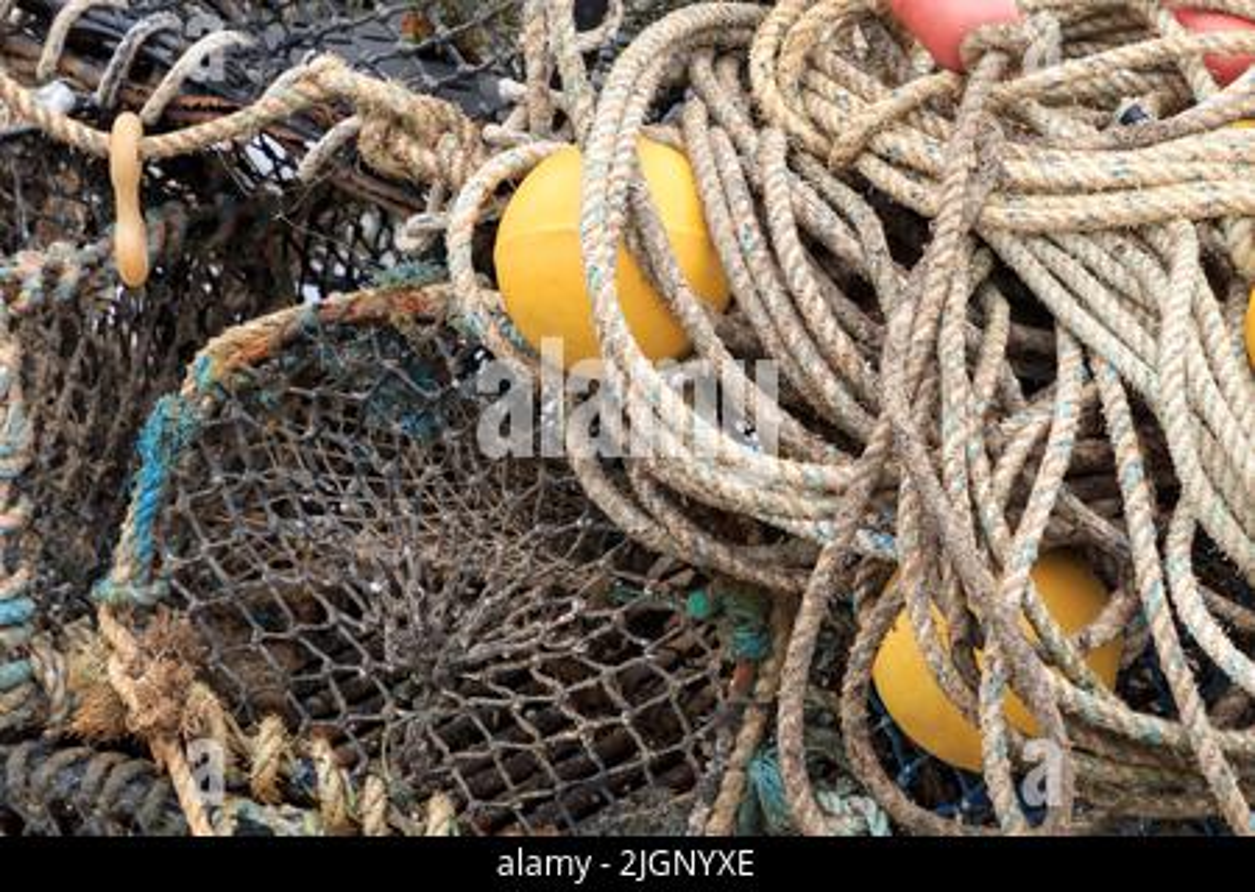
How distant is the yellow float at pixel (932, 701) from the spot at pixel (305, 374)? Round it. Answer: 51 cm
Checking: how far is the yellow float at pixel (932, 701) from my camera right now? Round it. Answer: 147 cm
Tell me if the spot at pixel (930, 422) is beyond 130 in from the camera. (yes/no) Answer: No
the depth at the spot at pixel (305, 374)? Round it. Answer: 174 cm
